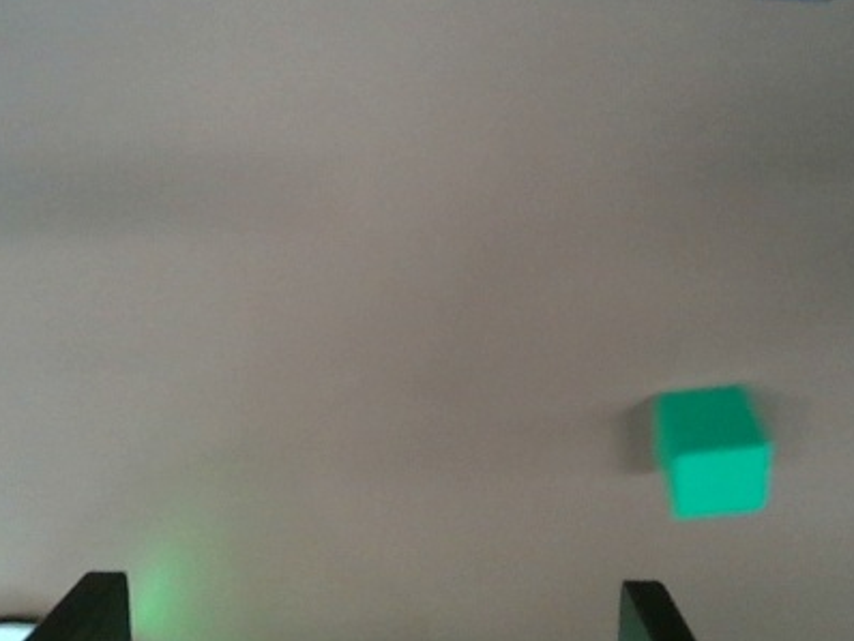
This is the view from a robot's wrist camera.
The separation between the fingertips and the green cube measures 313mm.
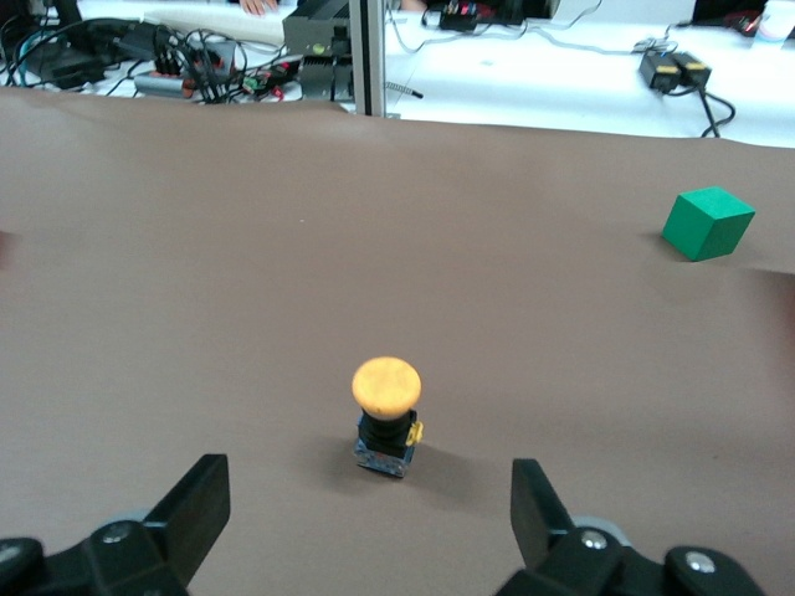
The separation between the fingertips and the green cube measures 425mm.
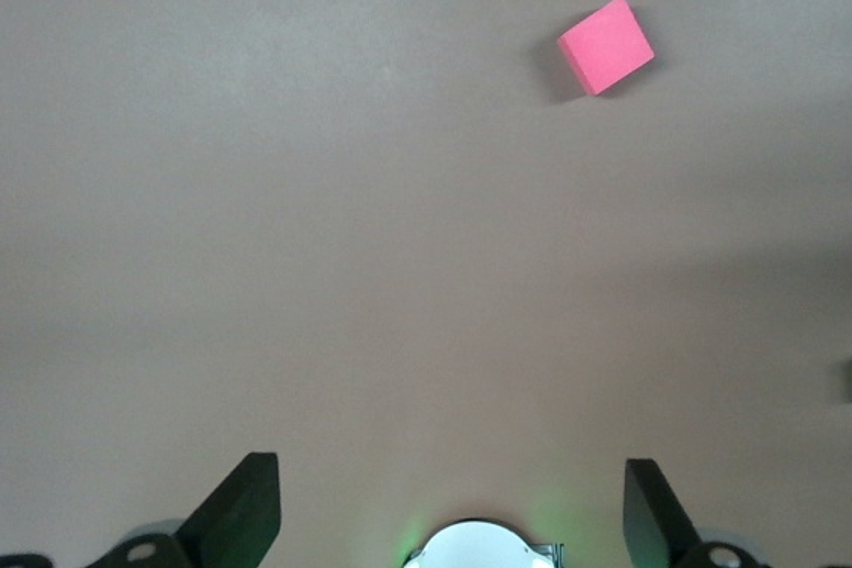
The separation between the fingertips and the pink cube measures 438mm.
